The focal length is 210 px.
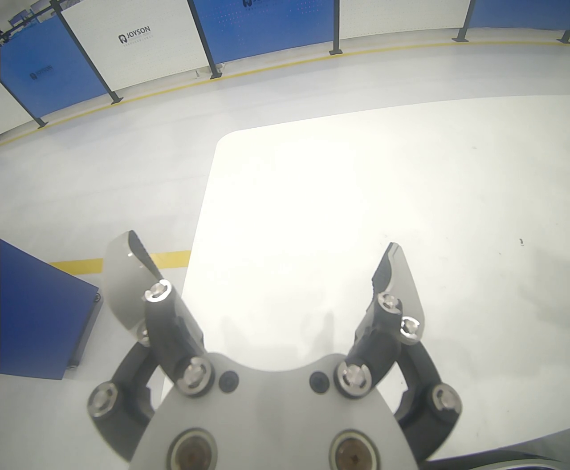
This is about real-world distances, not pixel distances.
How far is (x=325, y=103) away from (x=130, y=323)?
2.150 metres

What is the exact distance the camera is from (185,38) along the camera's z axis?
7.663 feet

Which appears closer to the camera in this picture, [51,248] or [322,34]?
[51,248]

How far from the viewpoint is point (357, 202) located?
1.153 feet

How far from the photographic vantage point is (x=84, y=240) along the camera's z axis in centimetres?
145.6

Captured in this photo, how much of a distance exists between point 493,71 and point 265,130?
8.685ft

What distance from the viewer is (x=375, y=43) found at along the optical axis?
2318mm

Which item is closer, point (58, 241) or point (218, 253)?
point (218, 253)

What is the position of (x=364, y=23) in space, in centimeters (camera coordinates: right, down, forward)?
(94.4, -228.5, 213.7)

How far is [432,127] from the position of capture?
16.90 inches

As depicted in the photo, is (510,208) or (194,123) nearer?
(510,208)

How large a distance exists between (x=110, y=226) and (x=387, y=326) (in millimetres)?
1869

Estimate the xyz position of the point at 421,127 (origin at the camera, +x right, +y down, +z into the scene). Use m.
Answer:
(0.306, -0.229, 0.436)

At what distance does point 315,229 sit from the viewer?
336 mm

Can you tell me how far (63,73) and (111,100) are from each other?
0.658m

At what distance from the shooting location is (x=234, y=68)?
8.766 ft

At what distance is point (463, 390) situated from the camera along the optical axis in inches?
7.76

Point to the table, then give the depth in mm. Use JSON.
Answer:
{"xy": [356, 186], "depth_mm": 372}
